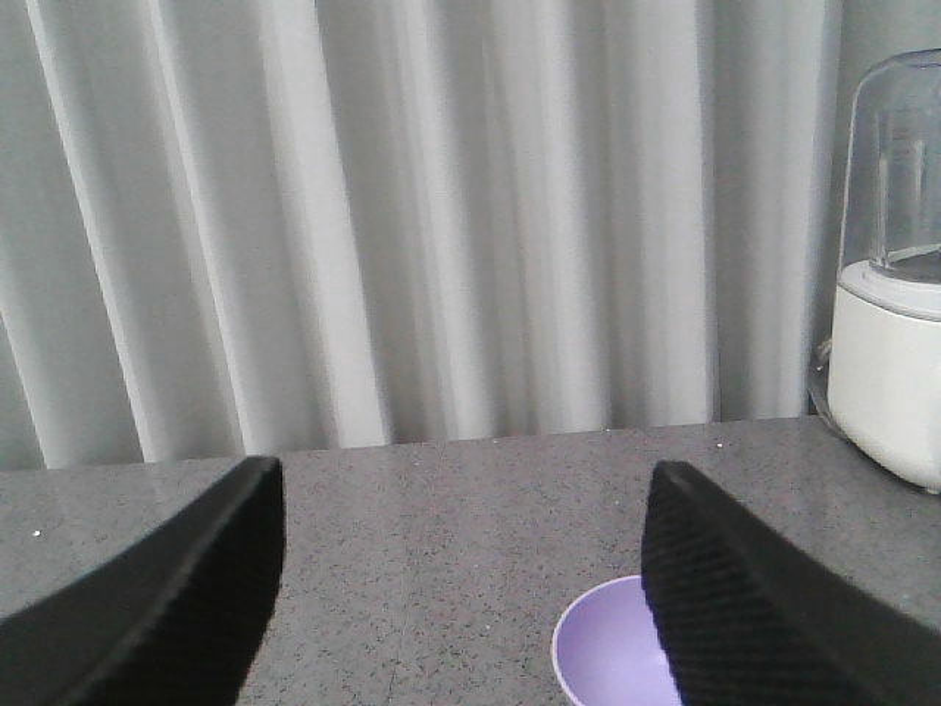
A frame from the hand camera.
L/R of the lavender bowl @ <609, 661> w.r.t. gripper	right
the lavender bowl @ <609, 661> forward separation from the gripper tips along the gripper's axis	24.9 cm
